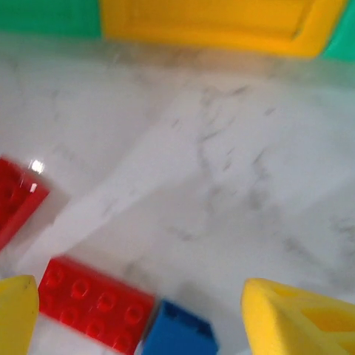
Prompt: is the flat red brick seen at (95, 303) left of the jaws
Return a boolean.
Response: true

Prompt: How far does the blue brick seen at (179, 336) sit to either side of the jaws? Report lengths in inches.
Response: 0.8 right

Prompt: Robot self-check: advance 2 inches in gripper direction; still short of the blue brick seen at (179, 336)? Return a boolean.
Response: false

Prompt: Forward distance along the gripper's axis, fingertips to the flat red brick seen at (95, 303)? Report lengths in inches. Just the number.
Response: 1.8

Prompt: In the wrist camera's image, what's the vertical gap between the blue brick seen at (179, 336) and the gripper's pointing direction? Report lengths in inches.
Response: 2.2 down

